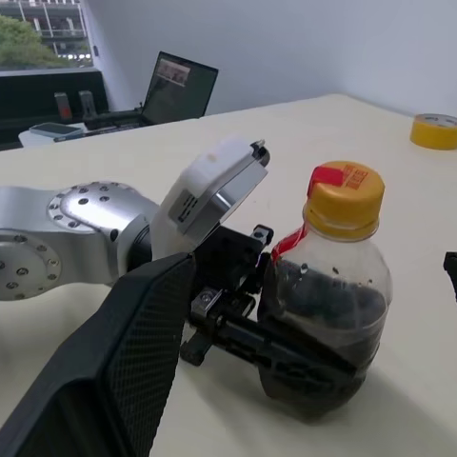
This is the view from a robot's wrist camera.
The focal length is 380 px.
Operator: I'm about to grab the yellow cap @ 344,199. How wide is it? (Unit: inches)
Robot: 1.2 inches
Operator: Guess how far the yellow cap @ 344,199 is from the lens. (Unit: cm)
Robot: 15.4 centimeters
